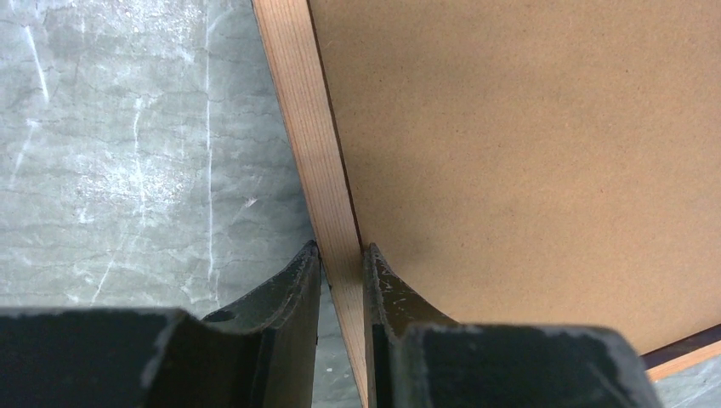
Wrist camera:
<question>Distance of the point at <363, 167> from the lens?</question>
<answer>The depth is 13.7 cm.</answer>
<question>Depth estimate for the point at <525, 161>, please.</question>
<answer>The point at <525, 161> sits about 15.3 cm away.</answer>
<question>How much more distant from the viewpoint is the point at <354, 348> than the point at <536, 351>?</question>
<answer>My estimate is 12.9 cm.</answer>
